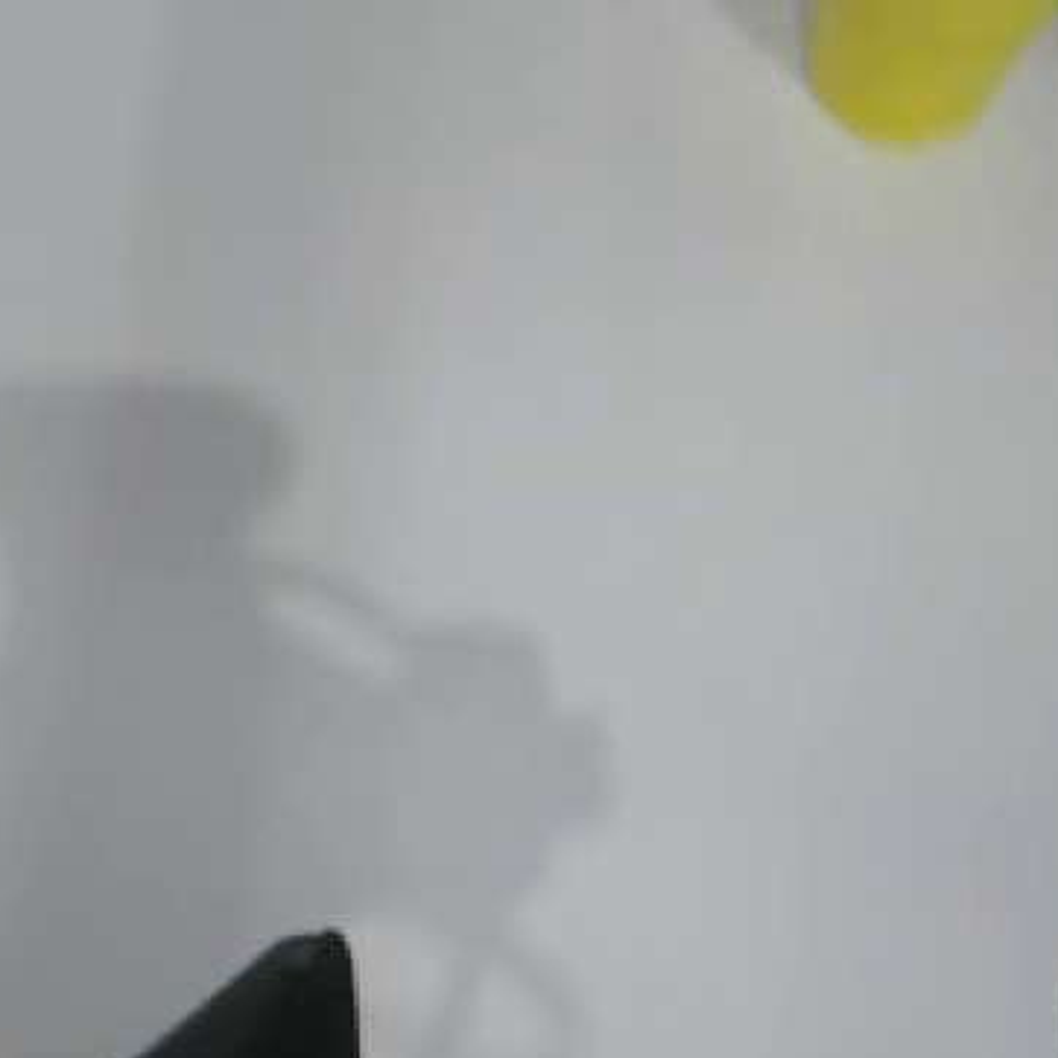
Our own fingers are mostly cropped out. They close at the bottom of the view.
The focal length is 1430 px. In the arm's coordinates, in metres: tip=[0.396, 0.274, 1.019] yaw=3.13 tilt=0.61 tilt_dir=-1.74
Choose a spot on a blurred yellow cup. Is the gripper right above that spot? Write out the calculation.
Blurred yellow cup: pixel (919, 65)
Where the gripper would land: (591, 1008)
Error right in the picture ~ 0.069 m
Error up in the picture ~ 0.214 m
Picture right, in the arm's axes = (cos(yaw), sin(yaw)) = (cos(3.13), sin(3.13)) = (-1.000, 0.012)
Picture up, in the arm's axes = (-sin(yaw), cos(yaw)) = (-0.012, -1.000)
Move = error right * picture right + error up * picture up = 0.069 * (-1.000, 0.012) + 0.214 * (-0.012, -1.000) = (-0.072, -0.213) m
Goal = tip + move = (0.396, 0.274) + (-0.072, -0.213) = (0.324, 0.061) m
Distance to move = sqrt((-0.072)**2 + (-0.213)**2) = 0.225 m
Lined up (within 0.02 m)? 0.225 >= 0.02, so no
